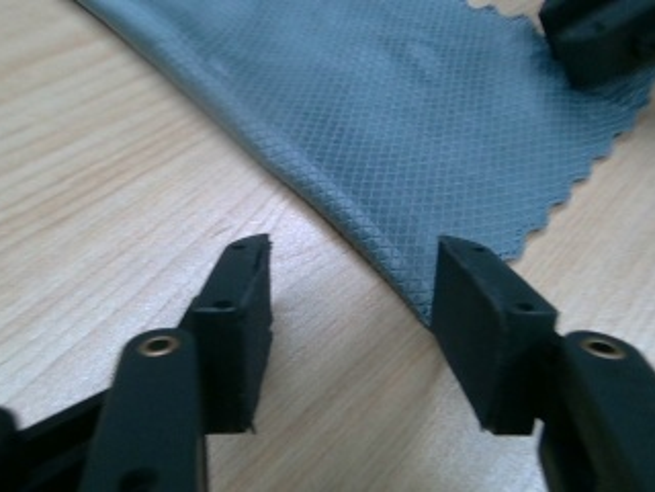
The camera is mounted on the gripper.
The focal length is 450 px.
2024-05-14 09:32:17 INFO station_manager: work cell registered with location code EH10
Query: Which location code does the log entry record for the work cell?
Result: The log entry records the location code EH10.
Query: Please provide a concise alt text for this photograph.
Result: A black robotic gripper is positioned over a blue textured cloth on a light wood-grain surface.
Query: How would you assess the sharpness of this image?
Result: The image is somewhat soft and slightly blurred overall.
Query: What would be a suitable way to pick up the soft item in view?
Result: Pinch it gently by an edge.
Query: From the camera, how far is the spot at pixel (242, 281)? Answer in mm. No need to be exact.
Result: 78
Query: What distance is the spot at pixel (86, 339) from the camera at? Answer in mm. No need to be exact.
Result: 103
Query: Find the distance between the spot at pixel (608, 142) and the spot at pixel (97, 331). Answer in mm. No need to be exact.
Result: 165
Query: Guess how far the cloth at (430, 154) is from the lens. Answer in mm. No need to be exact.
Result: 140
